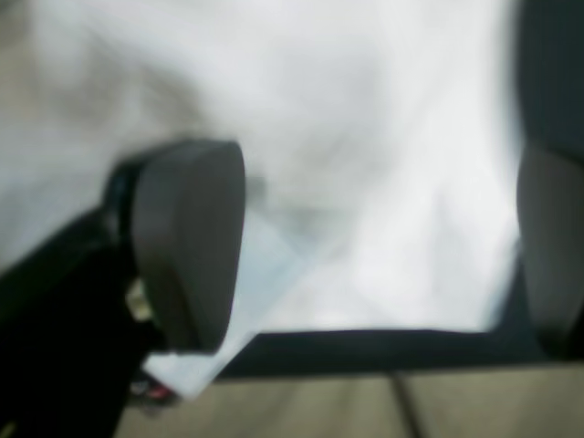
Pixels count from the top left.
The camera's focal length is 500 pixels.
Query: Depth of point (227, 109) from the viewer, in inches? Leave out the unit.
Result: 7.3
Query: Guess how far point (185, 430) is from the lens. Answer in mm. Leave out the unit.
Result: 228
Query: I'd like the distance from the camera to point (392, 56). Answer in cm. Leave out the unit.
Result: 17.5
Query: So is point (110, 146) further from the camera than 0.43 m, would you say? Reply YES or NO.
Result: NO
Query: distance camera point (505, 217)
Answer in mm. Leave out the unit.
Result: 194
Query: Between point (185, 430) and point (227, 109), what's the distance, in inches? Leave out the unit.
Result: 5.5
